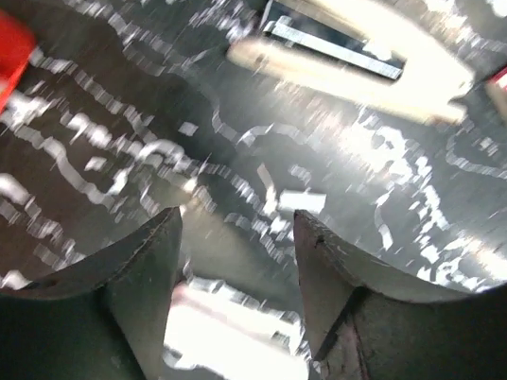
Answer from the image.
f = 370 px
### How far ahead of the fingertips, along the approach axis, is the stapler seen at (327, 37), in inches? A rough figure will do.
5 inches.

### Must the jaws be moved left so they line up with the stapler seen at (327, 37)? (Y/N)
N.

